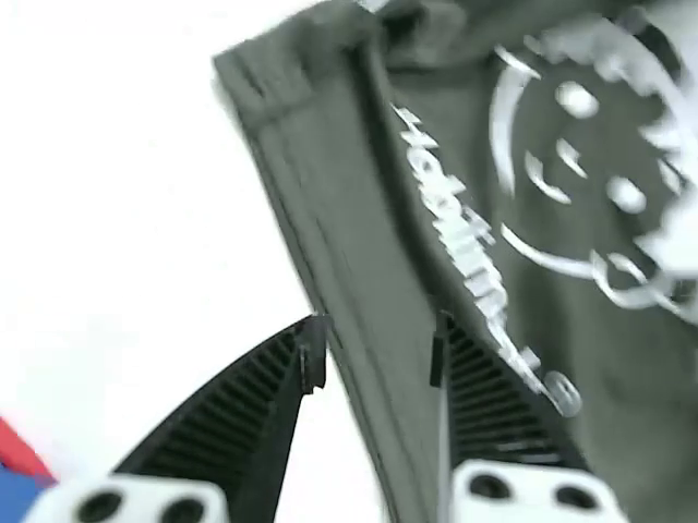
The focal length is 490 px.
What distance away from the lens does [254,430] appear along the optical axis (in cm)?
9.2

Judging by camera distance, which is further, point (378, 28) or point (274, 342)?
point (378, 28)

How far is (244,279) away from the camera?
22.0cm

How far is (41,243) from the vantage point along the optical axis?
0.24 metres

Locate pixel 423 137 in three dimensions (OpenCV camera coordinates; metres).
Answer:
(0.039, -0.054, 0.227)

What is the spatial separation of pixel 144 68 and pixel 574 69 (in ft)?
0.63

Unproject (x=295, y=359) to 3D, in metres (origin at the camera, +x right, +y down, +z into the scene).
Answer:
(-0.010, 0.024, 0.113)

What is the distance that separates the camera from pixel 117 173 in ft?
0.75

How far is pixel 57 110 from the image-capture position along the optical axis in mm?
234

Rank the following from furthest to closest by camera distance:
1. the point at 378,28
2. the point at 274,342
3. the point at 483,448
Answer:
1. the point at 378,28
2. the point at 274,342
3. the point at 483,448

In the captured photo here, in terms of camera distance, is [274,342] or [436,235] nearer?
[274,342]

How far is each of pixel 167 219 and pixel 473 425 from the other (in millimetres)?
176

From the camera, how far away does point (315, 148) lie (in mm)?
224

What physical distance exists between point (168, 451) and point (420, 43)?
0.19 m

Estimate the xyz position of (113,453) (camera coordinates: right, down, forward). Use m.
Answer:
(-0.104, 0.093, 0.232)

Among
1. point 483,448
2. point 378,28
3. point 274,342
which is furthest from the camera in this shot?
point 378,28

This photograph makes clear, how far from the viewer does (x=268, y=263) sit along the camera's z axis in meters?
0.22

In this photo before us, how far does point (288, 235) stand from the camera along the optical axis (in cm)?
21.8

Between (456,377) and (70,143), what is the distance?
0.21 metres

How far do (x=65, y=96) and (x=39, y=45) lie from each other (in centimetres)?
2.8

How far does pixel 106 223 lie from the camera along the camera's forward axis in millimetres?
231

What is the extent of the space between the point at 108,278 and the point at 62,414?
0.07m

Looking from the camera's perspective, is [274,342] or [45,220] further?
[45,220]
